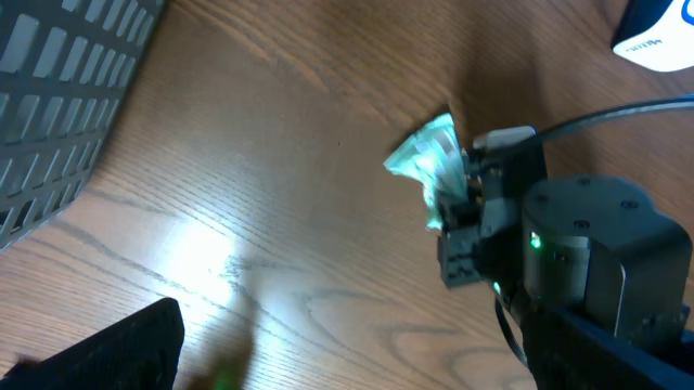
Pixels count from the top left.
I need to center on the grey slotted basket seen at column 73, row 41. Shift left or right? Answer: left
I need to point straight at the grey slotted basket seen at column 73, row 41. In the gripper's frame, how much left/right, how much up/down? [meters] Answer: 0.151m left, 0.064m up
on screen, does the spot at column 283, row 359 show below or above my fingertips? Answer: below
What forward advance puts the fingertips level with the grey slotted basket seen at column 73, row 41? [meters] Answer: 0.138m
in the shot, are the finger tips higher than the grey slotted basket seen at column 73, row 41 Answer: no
